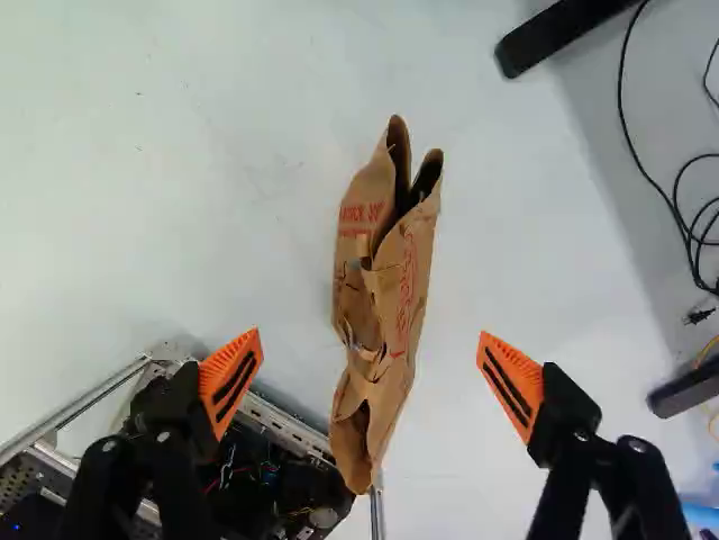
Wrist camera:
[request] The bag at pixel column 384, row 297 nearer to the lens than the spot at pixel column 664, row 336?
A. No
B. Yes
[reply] B
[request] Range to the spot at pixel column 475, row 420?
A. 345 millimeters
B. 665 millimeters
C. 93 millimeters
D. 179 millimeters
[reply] B
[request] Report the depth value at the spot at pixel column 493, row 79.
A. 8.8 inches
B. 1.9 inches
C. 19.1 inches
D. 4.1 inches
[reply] C
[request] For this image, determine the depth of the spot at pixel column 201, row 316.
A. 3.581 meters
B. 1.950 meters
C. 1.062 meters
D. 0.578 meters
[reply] D
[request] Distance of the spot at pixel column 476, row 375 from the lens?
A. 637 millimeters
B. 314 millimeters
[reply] A
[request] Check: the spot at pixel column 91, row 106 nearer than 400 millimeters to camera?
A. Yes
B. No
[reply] B
